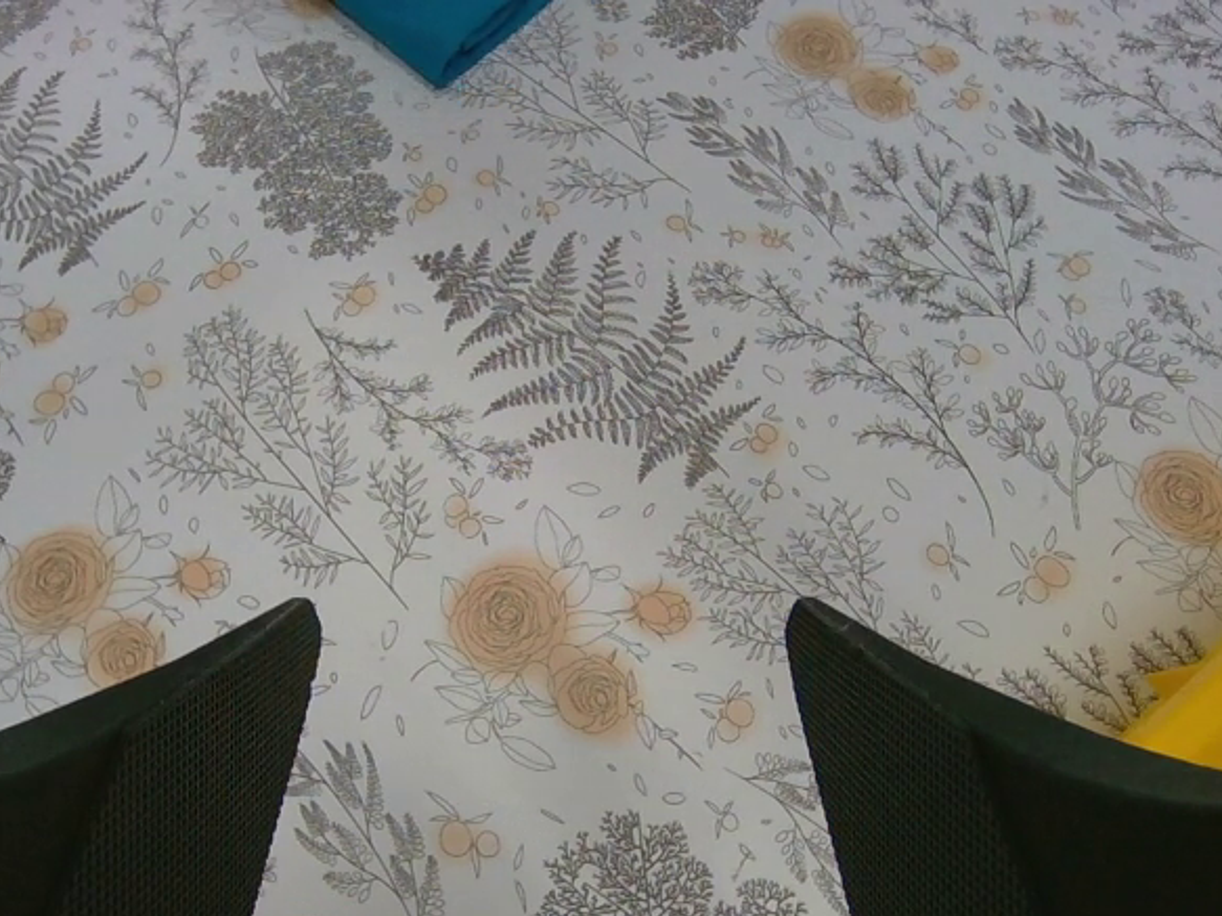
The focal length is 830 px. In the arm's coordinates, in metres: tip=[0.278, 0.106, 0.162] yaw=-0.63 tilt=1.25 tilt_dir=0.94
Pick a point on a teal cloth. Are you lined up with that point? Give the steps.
Teal cloth: at (439, 36)
Spot straight below the gripper: (556, 726)
Offset right in the picture ~ -0.056 m
Offset up in the picture ~ 0.307 m
Picture right, in the arm's axes = (cos(yaw), sin(yaw)) = (cos(-0.63), sin(-0.63)) = (0.808, -0.589)
Picture up, in the arm's axes = (-sin(yaw), cos(yaw)) = (0.589, 0.808)
Move = offset right * picture right + offset up * picture up = -0.056 * (0.808, -0.589) + 0.307 * (0.589, 0.808) = (0.136, 0.281) m
Goal = tip + move = (0.278, 0.106) + (0.136, 0.281) = (0.414, 0.387) m
Distance to move = sqrt(0.136**2 + 0.281**2) = 0.312 m
Lined up (within 0.02 m)? 0.312 >= 0.02, so no
